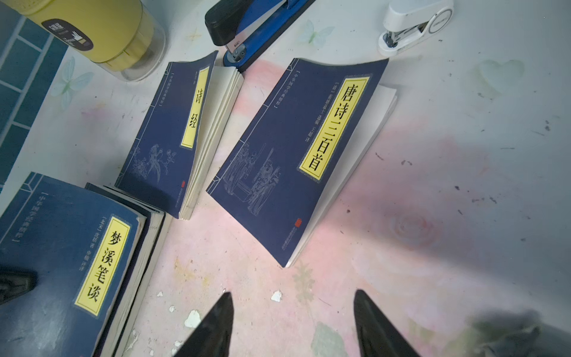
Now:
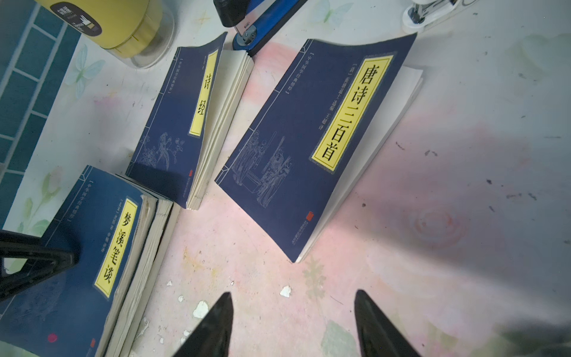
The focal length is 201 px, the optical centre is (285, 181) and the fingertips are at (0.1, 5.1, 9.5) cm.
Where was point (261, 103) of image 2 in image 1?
[251, 116]
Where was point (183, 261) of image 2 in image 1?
[174, 271]
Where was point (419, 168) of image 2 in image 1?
[397, 176]
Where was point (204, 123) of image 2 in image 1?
[197, 135]
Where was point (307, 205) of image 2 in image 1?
[295, 212]
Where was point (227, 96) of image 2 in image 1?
[218, 109]
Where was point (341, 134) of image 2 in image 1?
[325, 146]
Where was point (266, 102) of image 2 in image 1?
[255, 115]
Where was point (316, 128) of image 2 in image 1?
[303, 140]
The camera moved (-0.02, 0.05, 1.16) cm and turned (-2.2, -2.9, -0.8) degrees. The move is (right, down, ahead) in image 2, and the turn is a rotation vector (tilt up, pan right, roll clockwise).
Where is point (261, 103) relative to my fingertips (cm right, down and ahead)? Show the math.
In image 1: (251, 116)
Lens distortion: small
With the camera's turn undone = (251, 116) rotated by (2.2, 2.9, 0.8) degrees = (262, 107)
Parallax in y = 107 − 103 = 4 px, too small to triangulate
Depth by eye ≈ 24.5 cm
Right of the camera ≈ -2.9 cm
Down from the camera ≈ -9.0 cm
Offset = (right, down, depth) − fingertips = (-2.9, -9.0, 24.5) − (0.1, 5.1, 9.5) = (-3.0, -14.1, 15.0) cm
Between the fingers? no
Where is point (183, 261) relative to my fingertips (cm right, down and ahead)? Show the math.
In image 1: (174, 271)
Lens distortion: small
With the camera's turn undone = (174, 271) rotated by (2.2, 2.9, 0.8) degrees = (187, 258)
Parallax in x = 187 − 183 = 4 px, too small to triangulate
Depth by eye ≈ 23.8 cm
Right of the camera ≈ -12.1 cm
Down from the camera ≈ 8.8 cm
Offset = (right, down, depth) − fingertips = (-12.1, 8.8, 23.8) − (0.1, 5.1, 9.5) = (-12.2, 3.7, 14.3) cm
Between the fingers? no
